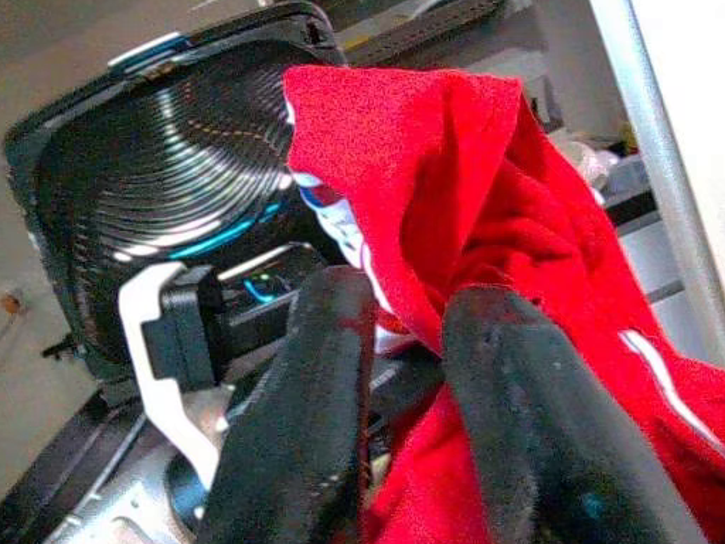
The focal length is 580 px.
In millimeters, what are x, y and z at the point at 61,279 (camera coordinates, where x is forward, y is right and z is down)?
(792, -421, 11)

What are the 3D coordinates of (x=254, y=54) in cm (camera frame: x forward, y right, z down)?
(75.4, -14.5, -29.2)

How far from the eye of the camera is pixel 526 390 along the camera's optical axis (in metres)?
0.066

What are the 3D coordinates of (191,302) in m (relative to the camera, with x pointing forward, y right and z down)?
(0.191, -0.057, 0.010)

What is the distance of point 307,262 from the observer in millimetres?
768

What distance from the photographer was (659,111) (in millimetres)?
288

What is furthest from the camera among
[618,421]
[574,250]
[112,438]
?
[112,438]

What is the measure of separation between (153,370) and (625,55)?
0.281 meters

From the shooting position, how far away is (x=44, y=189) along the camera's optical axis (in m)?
0.777

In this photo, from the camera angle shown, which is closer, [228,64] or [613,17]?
[613,17]

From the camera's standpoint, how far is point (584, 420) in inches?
2.43

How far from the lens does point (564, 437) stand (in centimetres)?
6.1

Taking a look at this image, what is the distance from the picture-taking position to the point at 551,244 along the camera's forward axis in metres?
0.141

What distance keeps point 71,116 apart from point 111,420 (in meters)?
0.416

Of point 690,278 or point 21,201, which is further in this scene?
point 21,201

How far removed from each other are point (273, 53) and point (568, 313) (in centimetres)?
70.6

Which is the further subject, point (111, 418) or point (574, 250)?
point (111, 418)

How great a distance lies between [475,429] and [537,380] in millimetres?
11

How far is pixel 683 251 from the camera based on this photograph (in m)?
0.311

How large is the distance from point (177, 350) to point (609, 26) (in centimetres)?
28.1

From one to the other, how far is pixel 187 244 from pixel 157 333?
0.596m

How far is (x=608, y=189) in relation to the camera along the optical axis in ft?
3.568

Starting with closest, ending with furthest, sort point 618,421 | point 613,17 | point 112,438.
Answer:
point 618,421, point 613,17, point 112,438
